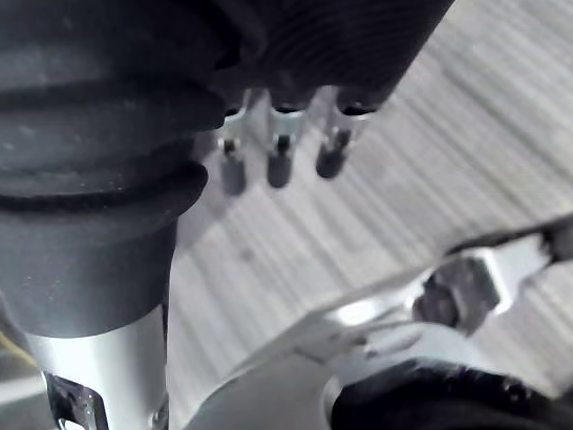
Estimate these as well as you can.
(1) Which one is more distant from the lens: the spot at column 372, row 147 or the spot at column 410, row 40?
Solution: the spot at column 372, row 147
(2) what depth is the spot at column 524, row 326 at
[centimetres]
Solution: 51 centimeters
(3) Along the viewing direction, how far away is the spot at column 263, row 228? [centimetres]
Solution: 69 centimeters
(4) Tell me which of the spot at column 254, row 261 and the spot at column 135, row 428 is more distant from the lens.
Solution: the spot at column 254, row 261
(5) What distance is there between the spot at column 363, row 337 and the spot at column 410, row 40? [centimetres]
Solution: 11 centimeters
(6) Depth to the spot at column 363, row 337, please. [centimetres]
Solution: 13 centimeters
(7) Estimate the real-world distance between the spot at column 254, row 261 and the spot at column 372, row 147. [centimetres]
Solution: 33 centimeters
